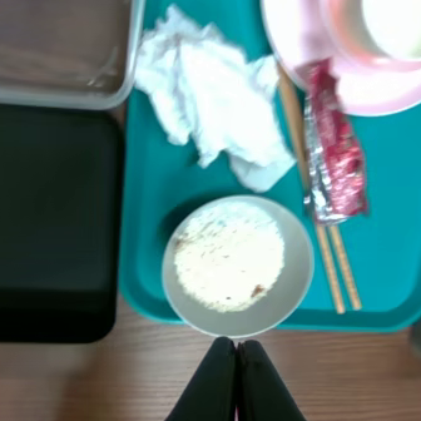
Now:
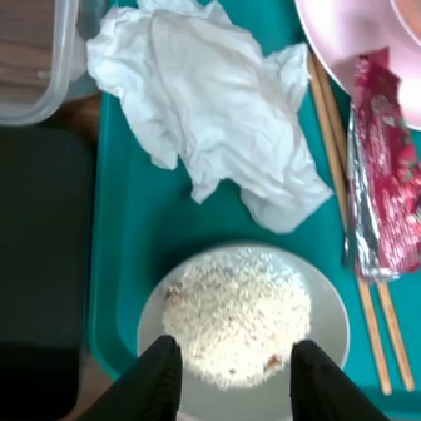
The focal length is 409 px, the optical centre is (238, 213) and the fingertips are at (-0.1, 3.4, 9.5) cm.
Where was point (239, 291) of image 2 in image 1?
[231, 237]
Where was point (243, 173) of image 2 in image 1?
[237, 145]
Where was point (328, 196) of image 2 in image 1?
[293, 162]
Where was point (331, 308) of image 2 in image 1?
[298, 248]
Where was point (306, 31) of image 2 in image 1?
[273, 46]
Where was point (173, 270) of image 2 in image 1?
[181, 223]
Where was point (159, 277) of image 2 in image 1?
[172, 229]
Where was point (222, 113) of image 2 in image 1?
[224, 103]
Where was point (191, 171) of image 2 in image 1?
[199, 144]
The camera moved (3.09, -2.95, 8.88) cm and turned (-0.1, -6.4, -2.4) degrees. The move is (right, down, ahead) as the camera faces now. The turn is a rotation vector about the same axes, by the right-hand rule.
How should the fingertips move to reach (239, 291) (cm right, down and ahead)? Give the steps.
Same point in image 1: (231, 237)
Lens distortion: small
Corrected for the turn = (231, 237) rotated by (0.1, 6.4, 2.4) degrees = (276, 237)
Shift in y = 237 - 291 = -54 px
Pixels from centre = 237 - 213 = 24 px
Depth = (focal length * move down - pixels from centre * move ahead) / shift = (409 * (-2.95) - 24 * 8.88) / (-54) = (-1206.55 - 213.12) / (-54) = -1419.67 / (-54) = 26.3 cm
Right of the camera = (x - centre x) * depth / focal length = (239 - 238) * 26.3 / 409 = 0.1 cm
Down from the camera = (y - centre y) * depth / focal length = (291 - 213) * 26.3 / 409 = 5.0 cm
Offset = (right, down, depth) - fingertips = (0.1, 5.0, 26.3) - (-0.1, 3.4, 9.5) = (0.2, 1.6, 16.8) cm
Between the fingers? no
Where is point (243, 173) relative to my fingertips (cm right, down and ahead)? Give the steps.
Same point in image 1: (237, 145)
Lens distortion: small
Corrected for the turn = (237, 145) rotated by (0.1, 6.4, 2.4) degrees = (286, 145)
Shift in x = 286 - 243 = 43 px
Pixels from centre = 286 - 238 = 48 px
Depth = (focal length * move right - pixels from centre * move ahead) / shift = (409 * 3.09 - 48 * 8.88) / 43 = (1263.81 - 426.24) / 43 = 837.57 / 43 = 19.5 cm
Right of the camera = (x - centre x) * depth / focal length = (243 - 238) * 19.5 / 409 = 0.2 cm
Down from the camera = (y - centre y) * depth / focal length = (173 - 213) * 19.5 / 409 = -1.9 cm
Offset = (right, down, depth) - fingertips = (0.2, -1.9, 19.5) - (-0.1, 3.4, 9.5) = (0.3, -5.3, 10.0) cm
Between the fingers? no
